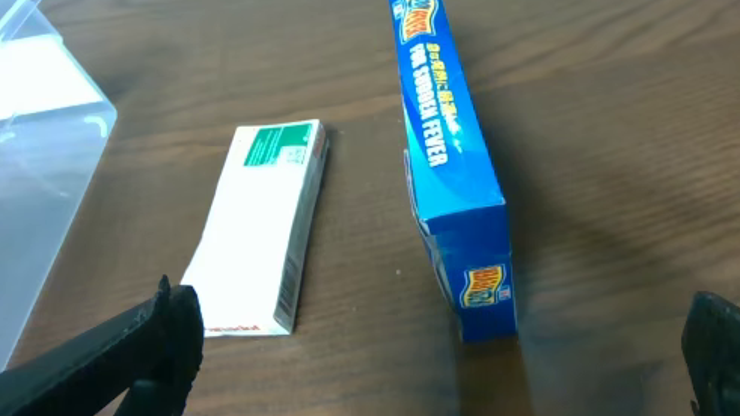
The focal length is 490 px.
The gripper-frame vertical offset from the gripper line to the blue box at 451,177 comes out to 0.1 in up.
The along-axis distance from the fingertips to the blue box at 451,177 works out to 2.3 in.
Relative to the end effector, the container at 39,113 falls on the left.
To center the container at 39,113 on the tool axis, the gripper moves 9.5 in left and 1.1 in down.
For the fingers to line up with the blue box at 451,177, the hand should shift 0.1 in right.
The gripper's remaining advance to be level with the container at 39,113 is 7.8 in.
